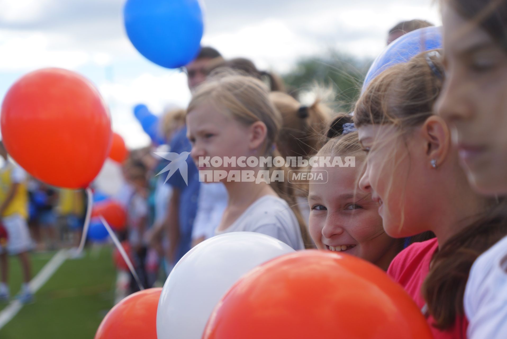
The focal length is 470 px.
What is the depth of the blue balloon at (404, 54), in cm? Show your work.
Endpoints: (364, 77), (441, 33)
Real size ≈ 29.3 cm
Apparent size = √((441 - 364)² + (77 - 33)²) = 89 px
Depth = focal length × real size / apparent size = 470 × 29.3 / 89 = 154.7 cm
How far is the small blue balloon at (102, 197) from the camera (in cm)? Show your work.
Endpoints: (93, 196), (109, 197)
Real size ≈ 32.9 cm
Apparent size = √((109 - 93)² + (197 - 196)²) = 16 px
Depth = focal length × real size / apparent size = 470 × 32.9 / 16 = 966.4 cm
